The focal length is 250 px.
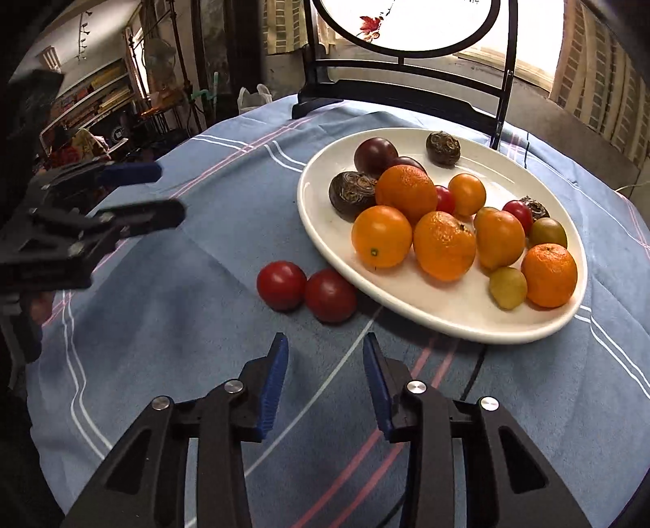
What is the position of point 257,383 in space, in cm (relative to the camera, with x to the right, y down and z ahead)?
(-2.5, 3.8, 8.1)

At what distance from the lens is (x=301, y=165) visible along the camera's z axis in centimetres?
26.5

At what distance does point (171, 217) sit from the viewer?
0.118m

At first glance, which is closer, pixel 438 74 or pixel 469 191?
pixel 469 191

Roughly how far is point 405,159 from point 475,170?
116 mm

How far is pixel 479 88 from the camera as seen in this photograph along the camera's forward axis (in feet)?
0.760

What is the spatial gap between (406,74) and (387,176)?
41.73 inches

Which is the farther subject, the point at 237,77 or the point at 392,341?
the point at 237,77

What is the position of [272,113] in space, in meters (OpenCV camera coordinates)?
(-0.104, -0.315, 0.400)

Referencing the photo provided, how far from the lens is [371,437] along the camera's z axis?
0.107 m

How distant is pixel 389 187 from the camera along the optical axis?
15.2cm

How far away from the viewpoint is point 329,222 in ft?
0.587

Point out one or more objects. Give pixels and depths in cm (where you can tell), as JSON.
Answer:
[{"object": "black cable", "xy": [471, 378]}, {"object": "black stand", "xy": [406, 94], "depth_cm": 31.2}, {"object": "white plate", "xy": [317, 228], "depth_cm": 15.3}]

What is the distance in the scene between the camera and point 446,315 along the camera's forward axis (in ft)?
0.437

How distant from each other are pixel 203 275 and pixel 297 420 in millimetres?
124

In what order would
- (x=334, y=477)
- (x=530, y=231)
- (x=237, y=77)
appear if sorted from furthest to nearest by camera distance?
(x=237, y=77) → (x=530, y=231) → (x=334, y=477)

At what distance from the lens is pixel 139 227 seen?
9.9 cm

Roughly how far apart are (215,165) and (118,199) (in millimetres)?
176
